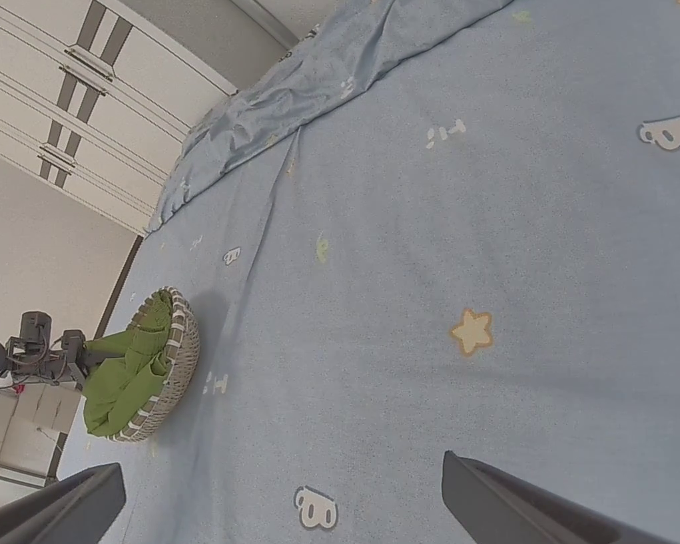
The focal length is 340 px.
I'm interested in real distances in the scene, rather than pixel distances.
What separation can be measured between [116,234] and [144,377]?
2528 mm

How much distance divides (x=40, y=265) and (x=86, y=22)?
190.1 centimetres

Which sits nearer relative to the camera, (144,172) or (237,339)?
(237,339)

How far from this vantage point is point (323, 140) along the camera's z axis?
0.583 metres

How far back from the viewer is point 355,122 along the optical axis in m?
0.539

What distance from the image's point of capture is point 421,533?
0.203 meters

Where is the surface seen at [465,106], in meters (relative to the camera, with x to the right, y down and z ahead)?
(0.152, -0.193, 0.388)

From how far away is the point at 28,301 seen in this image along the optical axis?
74.55 inches

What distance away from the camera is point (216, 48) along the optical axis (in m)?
1.171

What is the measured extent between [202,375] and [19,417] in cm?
313.6

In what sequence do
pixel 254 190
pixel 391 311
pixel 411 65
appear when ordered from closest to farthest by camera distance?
1. pixel 391 311
2. pixel 411 65
3. pixel 254 190

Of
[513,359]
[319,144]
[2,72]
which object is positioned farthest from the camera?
[2,72]

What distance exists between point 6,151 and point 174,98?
4.658 feet

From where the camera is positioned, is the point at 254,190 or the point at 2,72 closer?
the point at 254,190

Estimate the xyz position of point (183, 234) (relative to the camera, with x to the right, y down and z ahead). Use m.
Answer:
(-0.427, -0.110, 0.887)

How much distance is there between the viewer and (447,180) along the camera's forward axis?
35.5 cm

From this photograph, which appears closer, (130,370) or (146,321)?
(130,370)

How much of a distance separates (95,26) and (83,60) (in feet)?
0.636

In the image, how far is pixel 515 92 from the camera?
1.132 ft

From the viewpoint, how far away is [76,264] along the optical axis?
7.087 ft

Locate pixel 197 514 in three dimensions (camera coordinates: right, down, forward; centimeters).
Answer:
(-16.3, 29.4, 33.4)

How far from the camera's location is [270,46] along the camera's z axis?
1421 mm

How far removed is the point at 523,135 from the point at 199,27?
1361 mm
